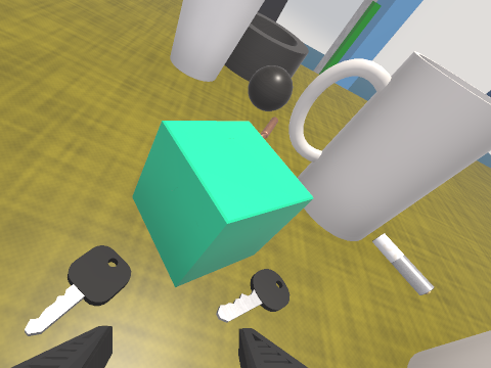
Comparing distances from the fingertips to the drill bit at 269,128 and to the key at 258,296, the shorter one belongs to the key.
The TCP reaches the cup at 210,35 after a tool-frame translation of 1.4 cm to the right, 17.8 cm up and 15.0 cm forward.
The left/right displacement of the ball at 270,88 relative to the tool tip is 6.9 cm to the right.
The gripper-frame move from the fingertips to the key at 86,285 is 3.5 cm to the left, 1.5 cm up and 1.0 cm forward.
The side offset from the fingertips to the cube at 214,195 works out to 1.3 cm to the right.
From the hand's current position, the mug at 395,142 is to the right.
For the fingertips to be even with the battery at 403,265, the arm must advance 10.2 cm.
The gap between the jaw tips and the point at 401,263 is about 17.9 cm.
